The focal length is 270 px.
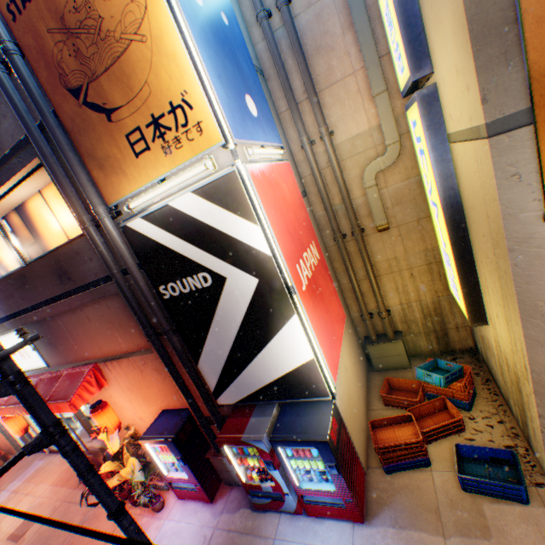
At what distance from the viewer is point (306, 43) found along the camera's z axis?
6184 mm

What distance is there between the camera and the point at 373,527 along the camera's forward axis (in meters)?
4.90

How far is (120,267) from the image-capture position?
5.73m

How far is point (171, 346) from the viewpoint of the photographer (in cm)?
561

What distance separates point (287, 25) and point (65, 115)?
483 cm

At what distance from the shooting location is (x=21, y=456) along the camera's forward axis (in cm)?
364

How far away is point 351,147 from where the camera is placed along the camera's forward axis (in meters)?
6.69

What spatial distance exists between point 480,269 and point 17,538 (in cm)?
1379

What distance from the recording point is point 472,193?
163 inches

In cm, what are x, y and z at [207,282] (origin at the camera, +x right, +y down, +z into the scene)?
(-117, 18, 490)

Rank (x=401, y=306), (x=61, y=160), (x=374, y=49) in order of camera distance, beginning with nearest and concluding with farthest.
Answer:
(x=61, y=160), (x=374, y=49), (x=401, y=306)

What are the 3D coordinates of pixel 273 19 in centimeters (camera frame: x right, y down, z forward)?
(3, -577, 620)

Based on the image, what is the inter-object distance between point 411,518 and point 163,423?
17.9 ft

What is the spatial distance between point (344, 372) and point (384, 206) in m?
4.22

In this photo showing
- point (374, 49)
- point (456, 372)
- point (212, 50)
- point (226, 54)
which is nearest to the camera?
point (212, 50)

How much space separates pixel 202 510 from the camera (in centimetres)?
645

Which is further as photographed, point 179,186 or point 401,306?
point 401,306

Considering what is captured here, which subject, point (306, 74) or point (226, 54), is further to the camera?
point (306, 74)

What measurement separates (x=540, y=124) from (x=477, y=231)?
217cm

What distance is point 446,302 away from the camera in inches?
290

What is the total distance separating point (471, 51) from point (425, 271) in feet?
17.4

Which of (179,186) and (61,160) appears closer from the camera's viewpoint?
(179,186)

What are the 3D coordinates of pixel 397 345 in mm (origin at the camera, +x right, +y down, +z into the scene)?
(3582, 2091, 7824)
